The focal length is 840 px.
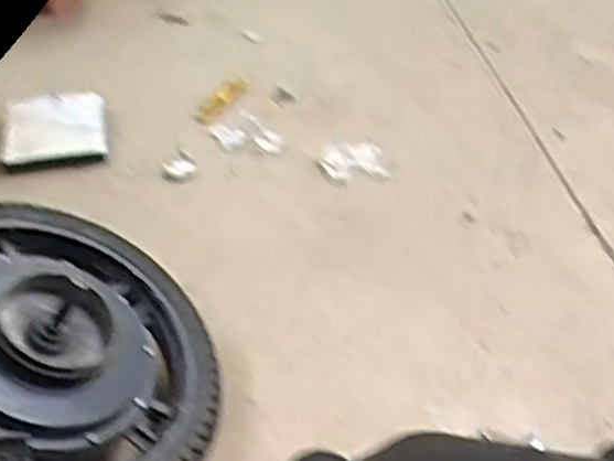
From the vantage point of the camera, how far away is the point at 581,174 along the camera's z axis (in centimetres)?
127.9

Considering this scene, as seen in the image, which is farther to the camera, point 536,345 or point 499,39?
point 499,39

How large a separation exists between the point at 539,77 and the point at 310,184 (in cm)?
52.6

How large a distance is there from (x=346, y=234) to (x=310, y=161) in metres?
0.192

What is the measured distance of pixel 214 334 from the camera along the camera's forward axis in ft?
3.388

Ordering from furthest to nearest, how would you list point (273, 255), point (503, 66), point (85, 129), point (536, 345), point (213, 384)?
1. point (503, 66)
2. point (85, 129)
3. point (273, 255)
4. point (536, 345)
5. point (213, 384)

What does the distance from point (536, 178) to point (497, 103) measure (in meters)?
0.228

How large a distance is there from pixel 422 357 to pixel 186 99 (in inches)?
28.94

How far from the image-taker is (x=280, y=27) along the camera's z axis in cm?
170.8

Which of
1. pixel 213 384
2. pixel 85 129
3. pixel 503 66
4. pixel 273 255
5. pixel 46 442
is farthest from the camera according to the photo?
pixel 503 66

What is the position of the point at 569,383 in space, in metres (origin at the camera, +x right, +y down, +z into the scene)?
(0.298, 0.174, 0.948)

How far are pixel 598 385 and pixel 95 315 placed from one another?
55.7 cm

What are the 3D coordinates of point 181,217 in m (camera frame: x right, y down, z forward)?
(-0.183, -0.019, 1.236)

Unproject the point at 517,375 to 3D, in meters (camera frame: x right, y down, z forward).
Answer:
(0.243, 0.168, 0.967)

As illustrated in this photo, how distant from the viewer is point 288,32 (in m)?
1.686

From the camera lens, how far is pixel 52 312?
2.737ft

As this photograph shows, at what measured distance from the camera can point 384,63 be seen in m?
1.595

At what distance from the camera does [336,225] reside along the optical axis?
1201mm

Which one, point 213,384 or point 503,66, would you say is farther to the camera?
point 503,66

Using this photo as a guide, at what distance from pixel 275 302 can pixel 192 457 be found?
0.931 ft

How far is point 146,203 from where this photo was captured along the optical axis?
1259 mm

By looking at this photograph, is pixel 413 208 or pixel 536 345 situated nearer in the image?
pixel 536 345

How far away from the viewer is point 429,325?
1018 millimetres
